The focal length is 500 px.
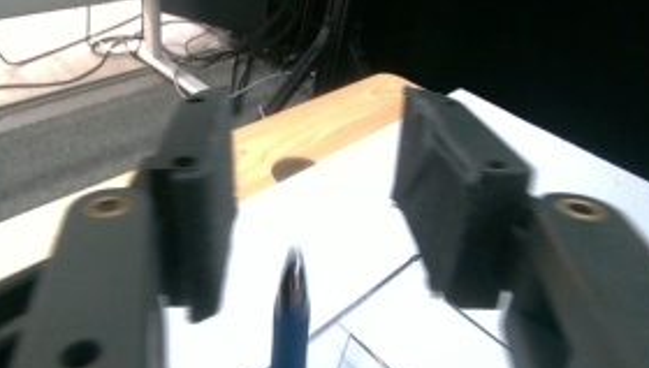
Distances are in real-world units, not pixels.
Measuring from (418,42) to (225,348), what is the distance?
118.1 cm

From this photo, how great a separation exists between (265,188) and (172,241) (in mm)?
342

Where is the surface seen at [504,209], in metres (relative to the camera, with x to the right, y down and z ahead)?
(0.030, 0.004, 0.088)

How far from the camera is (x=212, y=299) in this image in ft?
0.295

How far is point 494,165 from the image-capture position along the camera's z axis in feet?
0.291

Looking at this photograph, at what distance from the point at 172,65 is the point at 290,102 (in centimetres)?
50.0

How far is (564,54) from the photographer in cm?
105.5

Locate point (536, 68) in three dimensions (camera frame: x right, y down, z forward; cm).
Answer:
(44.8, -24.7, 110.5)

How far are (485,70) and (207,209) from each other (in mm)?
1211

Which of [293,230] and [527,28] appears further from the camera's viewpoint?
[527,28]

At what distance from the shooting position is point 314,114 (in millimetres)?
536

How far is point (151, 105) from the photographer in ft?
5.407

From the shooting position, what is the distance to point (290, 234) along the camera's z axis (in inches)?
14.07

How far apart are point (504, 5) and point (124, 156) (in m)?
1.058

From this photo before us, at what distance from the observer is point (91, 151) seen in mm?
1403

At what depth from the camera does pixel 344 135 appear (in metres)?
0.513

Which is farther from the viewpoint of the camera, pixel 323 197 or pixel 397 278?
pixel 323 197

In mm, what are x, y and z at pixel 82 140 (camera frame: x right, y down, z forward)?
(-718, -131, 1432)

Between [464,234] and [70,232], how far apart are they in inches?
2.52

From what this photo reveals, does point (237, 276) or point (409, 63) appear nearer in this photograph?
point (237, 276)

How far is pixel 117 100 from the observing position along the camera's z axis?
5.357 ft

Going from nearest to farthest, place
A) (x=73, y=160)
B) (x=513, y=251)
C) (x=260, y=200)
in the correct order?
(x=513, y=251) → (x=260, y=200) → (x=73, y=160)

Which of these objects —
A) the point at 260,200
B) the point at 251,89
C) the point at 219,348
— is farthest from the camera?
the point at 251,89
